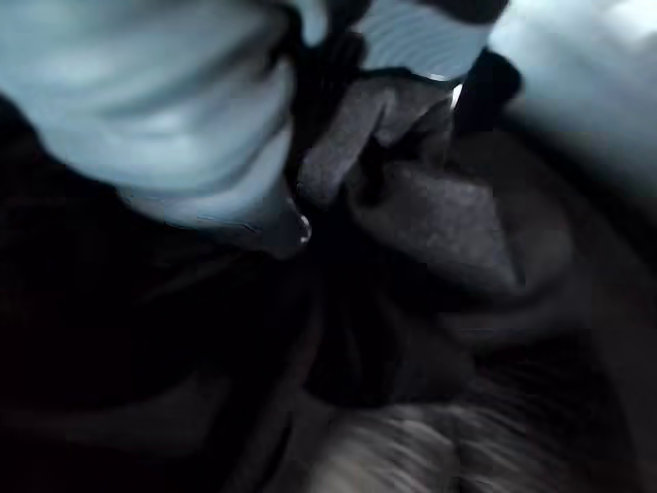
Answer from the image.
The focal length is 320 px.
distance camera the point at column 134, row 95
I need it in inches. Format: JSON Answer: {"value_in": 2.6}
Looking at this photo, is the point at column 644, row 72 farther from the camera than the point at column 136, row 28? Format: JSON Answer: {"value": true}
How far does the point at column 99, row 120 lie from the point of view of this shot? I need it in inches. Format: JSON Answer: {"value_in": 2.8}
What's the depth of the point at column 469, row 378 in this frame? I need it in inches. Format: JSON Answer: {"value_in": 3.1}
